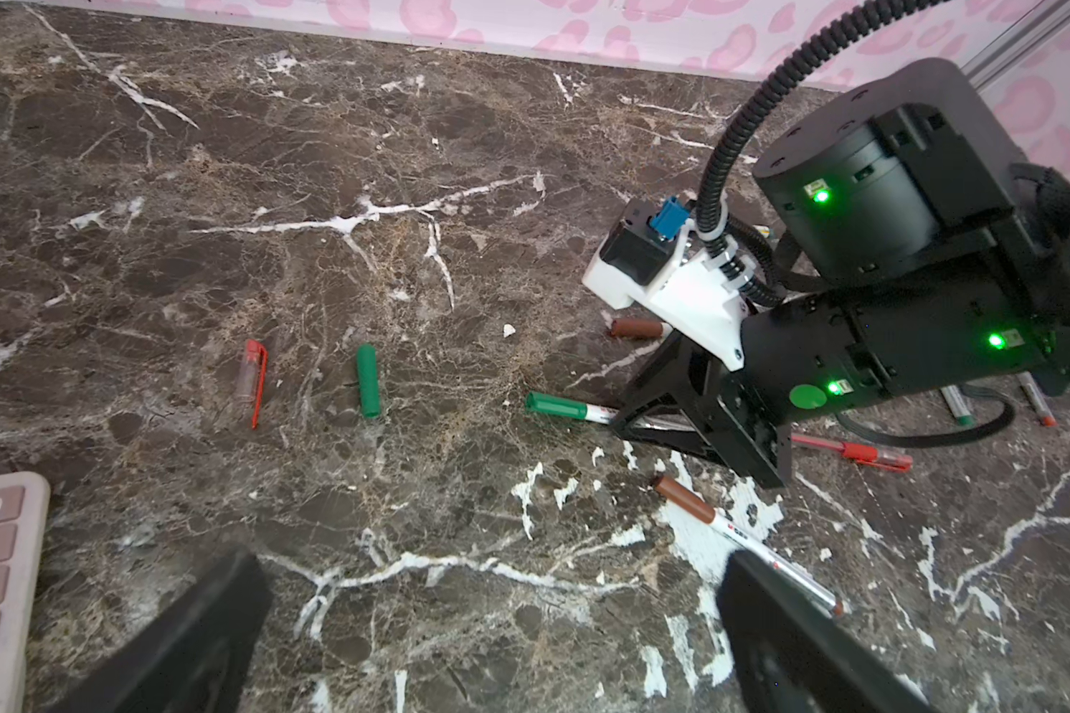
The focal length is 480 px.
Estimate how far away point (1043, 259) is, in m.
0.159
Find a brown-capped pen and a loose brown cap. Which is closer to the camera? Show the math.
Brown-capped pen: at (685, 498), depth: about 32.3 cm
Loose brown cap: at (637, 327), depth: about 37.4 cm
Compare the depths: 32.3 < 37.4
Closer: brown-capped pen
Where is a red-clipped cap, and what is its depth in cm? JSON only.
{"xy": [253, 386], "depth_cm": 29.1}
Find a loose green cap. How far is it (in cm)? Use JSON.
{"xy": [368, 382], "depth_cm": 30.2}
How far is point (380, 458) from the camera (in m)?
0.296
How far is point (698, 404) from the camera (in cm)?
24.1
